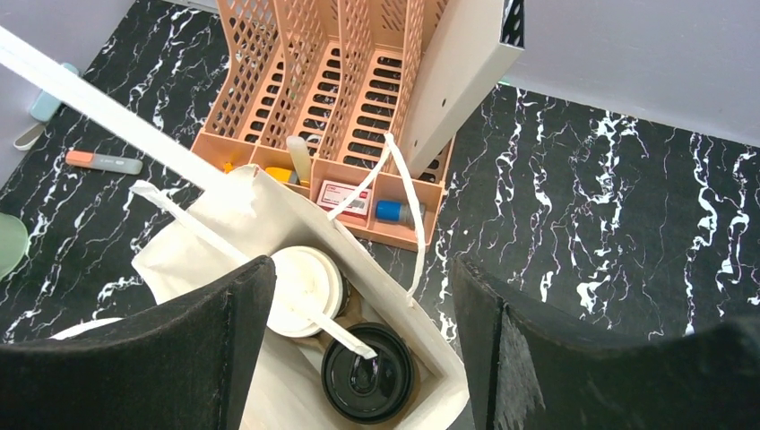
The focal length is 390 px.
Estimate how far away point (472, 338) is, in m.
0.118
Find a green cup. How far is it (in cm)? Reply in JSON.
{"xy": [14, 236], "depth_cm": 55.1}
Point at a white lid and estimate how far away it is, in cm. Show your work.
Location: (309, 282)
Opposite edges: (303, 336), (309, 247)
Apparent span = sqrt((309 - 303)^2 + (336 - 247)^2) = 89 px
Real span: about 8.5 cm
Depth = focal length * real span / apparent span = 390 * 8.5 / 89 = 37.2 cm
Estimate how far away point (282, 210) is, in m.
0.346
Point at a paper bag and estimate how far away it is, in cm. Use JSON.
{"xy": [177, 263], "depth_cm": 28.3}
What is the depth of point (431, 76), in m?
0.464
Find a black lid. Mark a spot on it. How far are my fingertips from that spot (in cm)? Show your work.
Where the fingertips would meet: at (360, 265), depth: about 14.9 cm
Black lid: at (367, 384), depth: about 34.7 cm
Ahead = object depth - fingertip depth = 34.7 - 14.9 = 19.8 cm
Right of the fingertips: about -0.4 cm
Down from the fingertips: about 13.1 cm
Total distance = sqrt(ahead^2 + right^2 + down^2) = sqrt(19.8^2 + (-0.4)^2 + 13.1^2) = 23.7 cm
